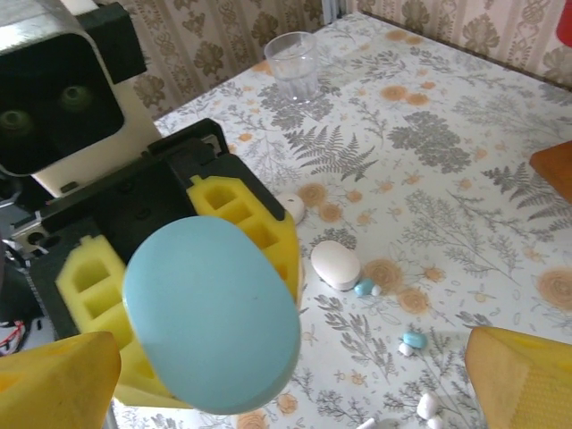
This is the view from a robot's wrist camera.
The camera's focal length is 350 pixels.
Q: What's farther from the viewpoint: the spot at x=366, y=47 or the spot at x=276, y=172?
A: The spot at x=366, y=47
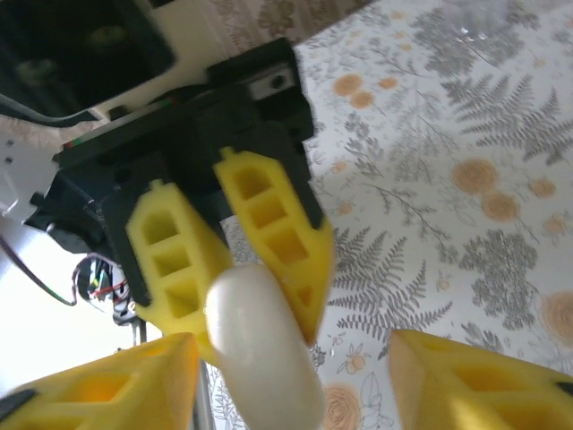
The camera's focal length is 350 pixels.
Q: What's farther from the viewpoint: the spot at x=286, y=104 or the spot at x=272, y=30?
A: The spot at x=272, y=30
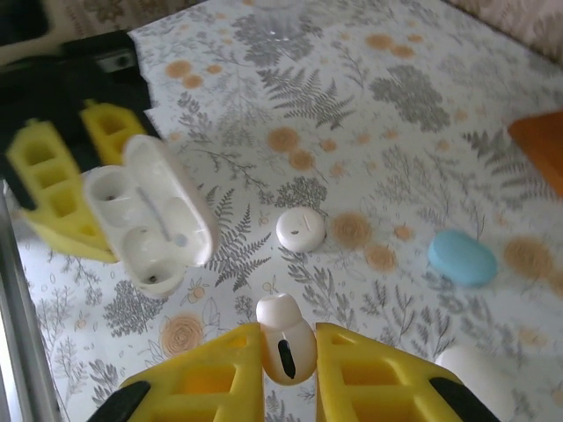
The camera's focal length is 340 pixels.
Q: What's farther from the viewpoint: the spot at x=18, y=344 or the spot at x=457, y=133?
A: The spot at x=457, y=133
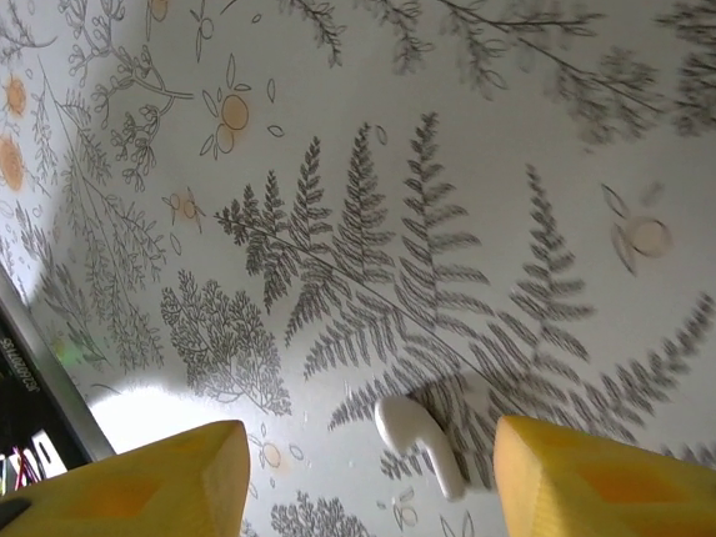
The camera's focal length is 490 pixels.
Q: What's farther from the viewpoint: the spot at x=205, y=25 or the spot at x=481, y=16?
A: The spot at x=205, y=25
